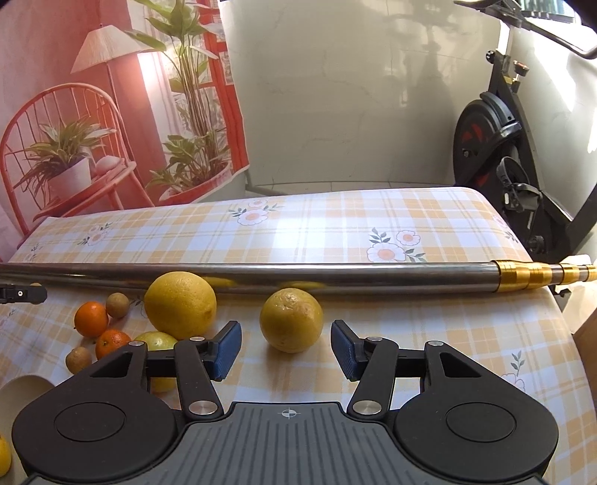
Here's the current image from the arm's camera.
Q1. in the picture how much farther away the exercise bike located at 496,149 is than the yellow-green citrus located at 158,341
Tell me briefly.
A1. Something like 48.2 cm.

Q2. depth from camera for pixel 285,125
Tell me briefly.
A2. It's about 117.1 cm away.

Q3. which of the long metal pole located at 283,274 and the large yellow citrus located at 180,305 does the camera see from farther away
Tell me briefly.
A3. The long metal pole lies farther out.

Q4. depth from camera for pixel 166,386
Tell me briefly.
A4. Maybe 17.8 cm.

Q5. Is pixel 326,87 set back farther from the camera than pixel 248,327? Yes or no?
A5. Yes.

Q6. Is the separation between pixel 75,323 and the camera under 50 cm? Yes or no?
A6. Yes.

